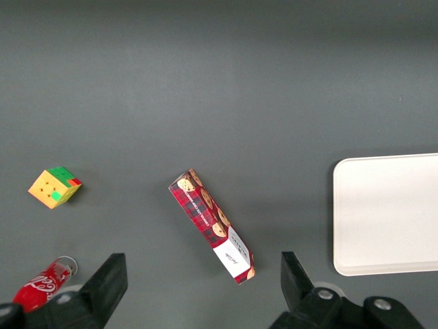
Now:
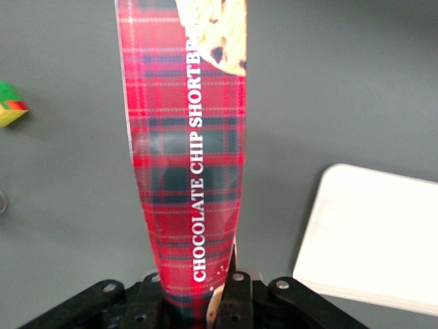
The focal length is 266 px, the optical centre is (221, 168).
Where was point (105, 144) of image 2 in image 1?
[147, 195]
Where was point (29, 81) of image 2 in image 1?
[79, 161]
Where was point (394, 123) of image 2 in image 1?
[378, 114]
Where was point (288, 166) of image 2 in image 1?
[301, 173]
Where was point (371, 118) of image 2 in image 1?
[358, 115]
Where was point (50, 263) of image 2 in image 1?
[122, 310]
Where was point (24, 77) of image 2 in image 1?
[75, 158]
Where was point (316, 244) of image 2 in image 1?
[346, 234]
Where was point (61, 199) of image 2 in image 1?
[120, 250]
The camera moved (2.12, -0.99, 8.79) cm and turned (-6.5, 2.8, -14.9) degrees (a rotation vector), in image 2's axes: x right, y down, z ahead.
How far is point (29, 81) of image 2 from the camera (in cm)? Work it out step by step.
In image 1: (79, 161)
Lens distortion: small
Corrected for the turn = (79, 161) rotated by (6.5, -2.8, 14.9) degrees = (70, 90)
Shift in x = 70 - 29 = 41 px
Pixels from centre = 70 - 221 = -151 px
Depth = (focal length · move right - pixels from centre · move ahead) / shift = (266 · 2.12 - (-151) · 8.79) / 41 = (563.92 - (-1327.29)) / 41 = 1891.21 / 41 = 46.1 cm
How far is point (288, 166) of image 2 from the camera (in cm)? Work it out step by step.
In image 1: (301, 173)
Lens distortion: small
Corrected for the turn = (301, 173) rotated by (6.5, -2.8, 14.9) degrees = (287, 162)
Shift in y = 162 - 166 = -4 px, too small to triangulate
Depth ≈ 49.0 cm
